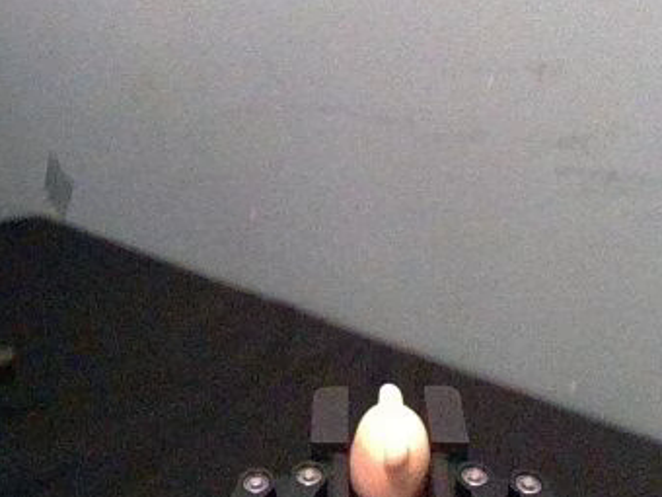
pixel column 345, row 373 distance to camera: 0.552 m.
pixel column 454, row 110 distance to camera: 0.468 m.
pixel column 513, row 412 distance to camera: 0.492 m.
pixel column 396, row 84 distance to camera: 0.491 m.
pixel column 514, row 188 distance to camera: 0.463 m.
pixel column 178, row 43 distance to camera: 0.626 m.
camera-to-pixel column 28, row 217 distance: 0.924 m.
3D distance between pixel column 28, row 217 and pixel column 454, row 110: 0.633 m.
